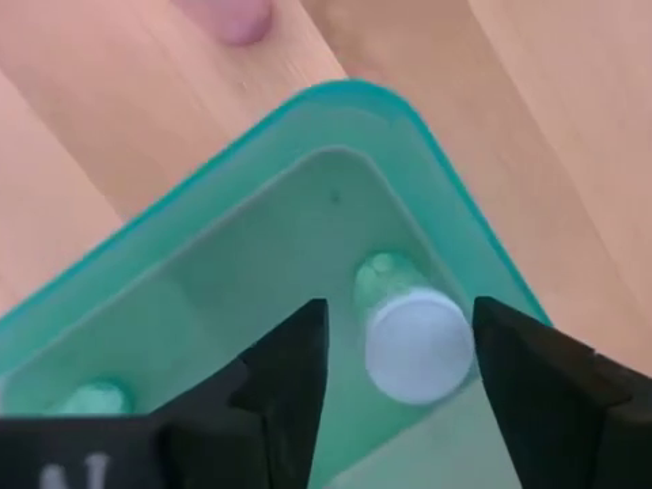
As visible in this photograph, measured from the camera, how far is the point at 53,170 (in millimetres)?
158

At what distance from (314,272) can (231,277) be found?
0.099 ft

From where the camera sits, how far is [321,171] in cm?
15.6

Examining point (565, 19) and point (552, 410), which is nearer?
point (552, 410)

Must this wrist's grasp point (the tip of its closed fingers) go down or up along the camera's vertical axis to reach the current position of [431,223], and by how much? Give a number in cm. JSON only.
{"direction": "up", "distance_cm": 2.6}

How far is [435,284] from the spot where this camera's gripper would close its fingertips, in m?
0.059

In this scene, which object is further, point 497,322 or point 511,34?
point 511,34

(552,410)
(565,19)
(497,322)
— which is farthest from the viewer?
(565,19)

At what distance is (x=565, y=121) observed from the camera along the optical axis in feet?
0.497

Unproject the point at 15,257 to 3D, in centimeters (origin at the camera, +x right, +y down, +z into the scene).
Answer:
(-10.8, 0.5, 16.3)

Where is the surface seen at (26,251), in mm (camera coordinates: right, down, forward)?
(-104, 3, 163)

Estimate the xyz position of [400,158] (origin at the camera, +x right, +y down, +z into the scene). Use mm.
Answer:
(27, -31, 155)

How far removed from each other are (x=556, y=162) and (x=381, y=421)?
0.392 ft

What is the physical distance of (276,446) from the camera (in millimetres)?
64

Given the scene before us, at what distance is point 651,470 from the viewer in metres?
0.046

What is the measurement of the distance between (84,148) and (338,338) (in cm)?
11.1

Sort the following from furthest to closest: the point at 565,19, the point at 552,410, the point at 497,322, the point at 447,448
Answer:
the point at 447,448, the point at 565,19, the point at 497,322, the point at 552,410

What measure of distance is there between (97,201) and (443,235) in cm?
12.3

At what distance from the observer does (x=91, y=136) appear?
15.6 cm

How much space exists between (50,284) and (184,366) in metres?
0.055

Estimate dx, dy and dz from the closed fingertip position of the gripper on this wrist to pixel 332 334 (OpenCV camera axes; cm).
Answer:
(-1.8, 1.6, 5.9)

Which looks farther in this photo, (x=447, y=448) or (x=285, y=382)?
(x=447, y=448)

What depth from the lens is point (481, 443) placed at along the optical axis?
17.3 centimetres

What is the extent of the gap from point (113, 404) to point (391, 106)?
14.6 cm

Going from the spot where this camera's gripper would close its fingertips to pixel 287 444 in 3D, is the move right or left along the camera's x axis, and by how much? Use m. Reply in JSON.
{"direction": "left", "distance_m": 0.026}

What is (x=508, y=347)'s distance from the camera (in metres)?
0.082

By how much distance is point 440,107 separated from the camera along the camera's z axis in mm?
152
